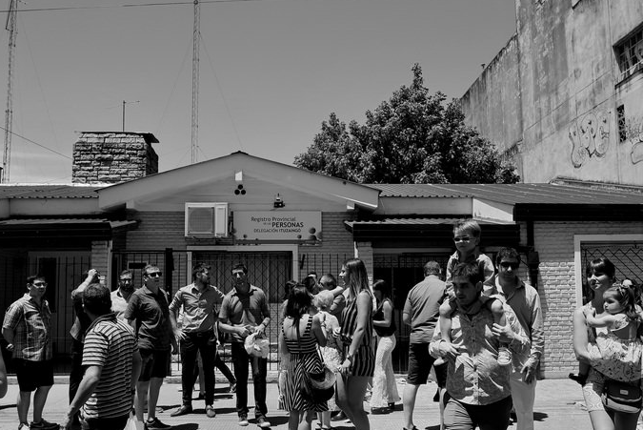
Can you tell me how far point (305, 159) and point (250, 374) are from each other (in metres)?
15.9

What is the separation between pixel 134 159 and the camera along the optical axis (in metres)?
17.0

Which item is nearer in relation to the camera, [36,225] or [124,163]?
[36,225]

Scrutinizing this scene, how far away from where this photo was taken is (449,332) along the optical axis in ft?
14.1

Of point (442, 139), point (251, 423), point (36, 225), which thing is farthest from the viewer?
point (442, 139)

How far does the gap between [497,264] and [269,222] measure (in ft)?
23.8

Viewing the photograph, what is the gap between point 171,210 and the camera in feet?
40.3

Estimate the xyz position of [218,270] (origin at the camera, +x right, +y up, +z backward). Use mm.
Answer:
(-2097, -1128, -12352)

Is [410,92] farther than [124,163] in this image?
Yes

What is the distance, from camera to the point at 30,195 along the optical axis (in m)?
12.4

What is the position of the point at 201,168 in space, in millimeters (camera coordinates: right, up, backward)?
(-2380, 918, -12131)

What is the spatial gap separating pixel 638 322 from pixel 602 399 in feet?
1.92

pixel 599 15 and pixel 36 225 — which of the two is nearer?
pixel 36 225

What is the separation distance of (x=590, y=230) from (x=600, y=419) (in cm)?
781

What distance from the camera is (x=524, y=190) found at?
49.9 ft

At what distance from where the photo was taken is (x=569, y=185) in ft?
59.0

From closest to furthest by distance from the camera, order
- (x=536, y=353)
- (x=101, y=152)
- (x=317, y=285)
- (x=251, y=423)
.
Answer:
1. (x=536, y=353)
2. (x=251, y=423)
3. (x=317, y=285)
4. (x=101, y=152)

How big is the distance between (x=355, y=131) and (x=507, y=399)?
62.4ft

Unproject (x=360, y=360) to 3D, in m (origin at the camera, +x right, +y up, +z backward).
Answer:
(0.35, -1.30, -5.38)

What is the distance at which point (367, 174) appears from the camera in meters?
21.8

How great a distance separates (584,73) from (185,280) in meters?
13.5

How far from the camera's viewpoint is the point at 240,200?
12349 mm

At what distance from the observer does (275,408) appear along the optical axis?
8.25 meters
